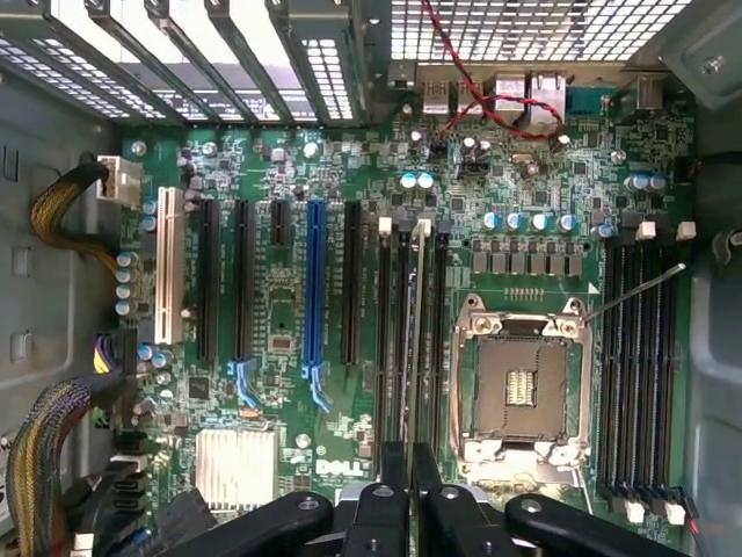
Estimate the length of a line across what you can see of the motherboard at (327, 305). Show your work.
Physical size: about 31.7 cm
Edge pixels: (119, 298), (688, 319)
Apparent size = sqrt((688 - 119)^2 + (319 - 298)^2) = 569 px
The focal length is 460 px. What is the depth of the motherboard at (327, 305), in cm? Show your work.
Depth = focal length * physical size / apparent size = 460 * 31.7 / 569 = 25.6 cm
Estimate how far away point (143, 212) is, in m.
0.26
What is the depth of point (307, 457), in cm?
26.1
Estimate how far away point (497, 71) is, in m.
0.22
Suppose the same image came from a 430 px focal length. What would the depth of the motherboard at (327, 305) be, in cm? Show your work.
Depth = focal length * physical size / apparent size = 430 * 31.7 / 569 = 24.0 cm
